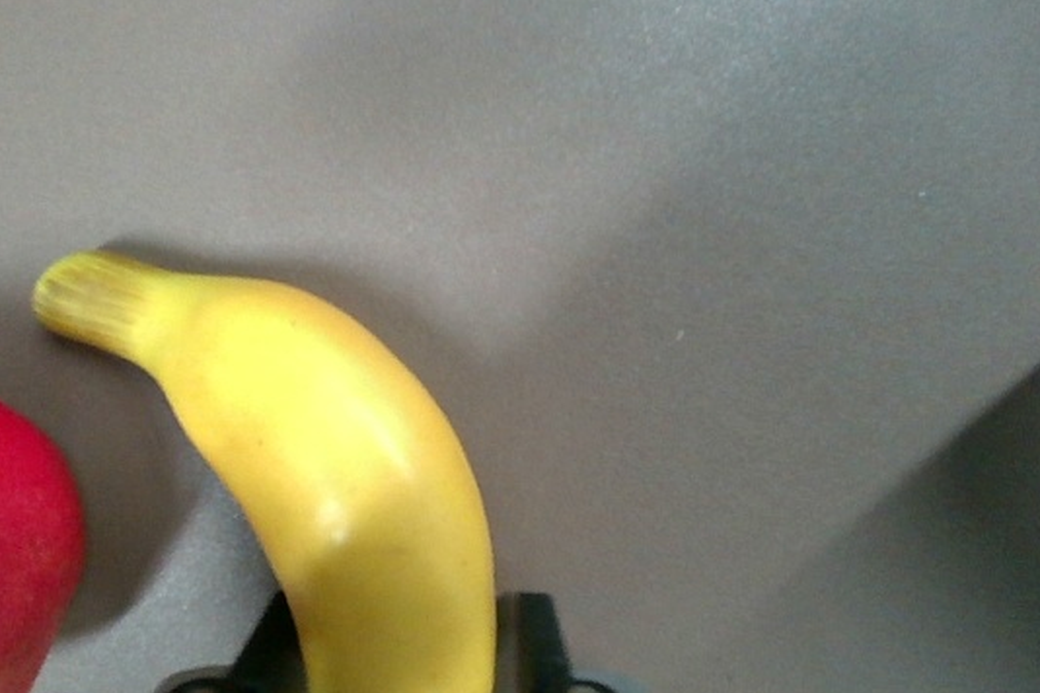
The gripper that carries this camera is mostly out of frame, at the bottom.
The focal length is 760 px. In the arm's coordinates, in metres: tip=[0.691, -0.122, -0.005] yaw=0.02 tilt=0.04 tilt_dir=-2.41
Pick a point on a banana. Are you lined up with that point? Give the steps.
Banana: at (341, 462)
Spot straight below the gripper: (410, 659)
Offset right in the image ~ -0.006 m
Offset up in the image ~ 0.052 m
Image right, in the arm's axes = (cos(yaw), sin(yaw)) = (cos(0.02), sin(0.02)) = (1.000, 0.020)
Image up, in the arm's axes = (-sin(yaw), cos(yaw)) = (-0.020, 1.000)
Move = offset right * image right + offset up * image up = -0.006 * (1.000, 0.020) + 0.052 * (-0.020, 1.000) = (-0.007, 0.052) m
New position = tip + move = (0.691, -0.122) + (-0.007, 0.052) = (0.684, -0.070) m
Length of the move = sqrt((-0.007)**2 + 0.052**2) = 0.052 m
Lined up (within 0.02 m)? 0.052 >= 0.02, so no
